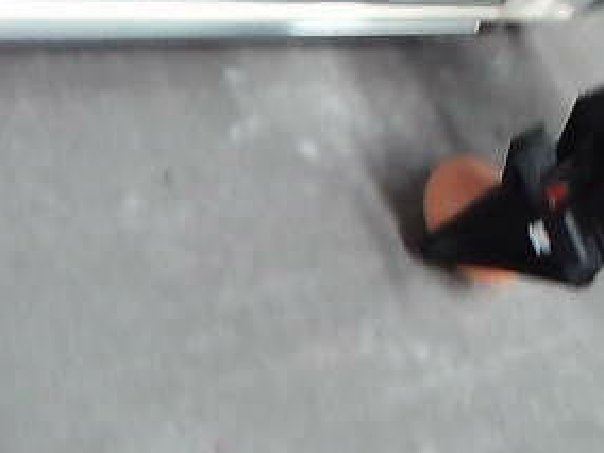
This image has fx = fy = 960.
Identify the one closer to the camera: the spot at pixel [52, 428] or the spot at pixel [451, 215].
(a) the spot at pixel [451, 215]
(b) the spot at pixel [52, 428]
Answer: b
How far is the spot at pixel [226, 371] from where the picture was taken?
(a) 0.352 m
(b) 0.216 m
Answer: a
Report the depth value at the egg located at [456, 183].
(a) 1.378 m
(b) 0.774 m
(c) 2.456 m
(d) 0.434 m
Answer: d
